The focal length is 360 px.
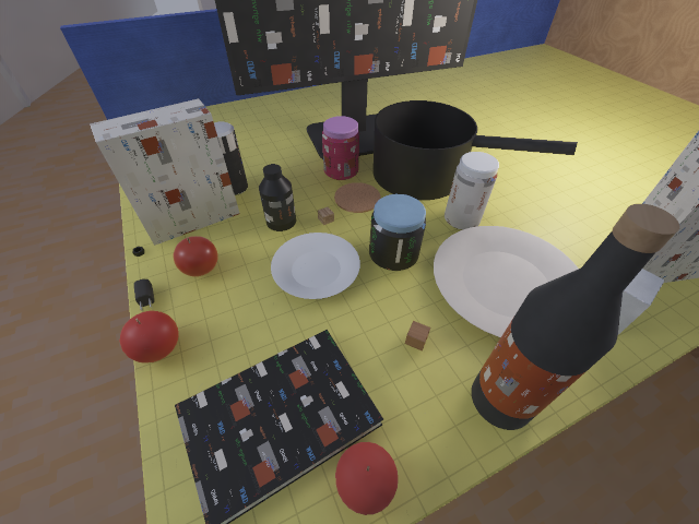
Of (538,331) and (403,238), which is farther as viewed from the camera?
(403,238)

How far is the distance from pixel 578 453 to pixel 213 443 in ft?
3.58

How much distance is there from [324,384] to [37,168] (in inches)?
93.98

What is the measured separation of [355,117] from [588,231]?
0.55 m

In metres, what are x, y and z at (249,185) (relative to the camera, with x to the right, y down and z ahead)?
(-0.210, -0.162, 0.753)

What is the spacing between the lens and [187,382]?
1.526 feet

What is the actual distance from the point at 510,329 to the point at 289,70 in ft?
2.14

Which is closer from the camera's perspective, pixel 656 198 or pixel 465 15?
pixel 656 198

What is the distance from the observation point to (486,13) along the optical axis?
3.867 feet

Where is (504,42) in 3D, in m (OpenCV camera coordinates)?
(0.555, -0.791, 1.285)

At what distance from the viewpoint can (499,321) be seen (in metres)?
0.52

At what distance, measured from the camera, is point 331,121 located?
71.2cm

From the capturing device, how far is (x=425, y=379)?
0.47 metres

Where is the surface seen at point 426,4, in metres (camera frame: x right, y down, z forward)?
(0.155, -0.517, 0.719)

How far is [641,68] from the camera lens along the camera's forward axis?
1115 mm

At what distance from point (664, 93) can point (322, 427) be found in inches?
53.98

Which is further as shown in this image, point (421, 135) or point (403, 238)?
point (421, 135)

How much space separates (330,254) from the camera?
0.61 meters

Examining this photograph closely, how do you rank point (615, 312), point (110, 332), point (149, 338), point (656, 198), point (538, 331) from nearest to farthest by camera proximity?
point (615, 312) < point (538, 331) < point (149, 338) < point (656, 198) < point (110, 332)

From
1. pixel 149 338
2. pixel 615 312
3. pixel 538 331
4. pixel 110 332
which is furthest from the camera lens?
pixel 110 332

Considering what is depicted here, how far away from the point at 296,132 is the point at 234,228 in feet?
1.20

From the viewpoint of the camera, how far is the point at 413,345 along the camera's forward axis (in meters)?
0.50

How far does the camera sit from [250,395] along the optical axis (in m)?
0.43
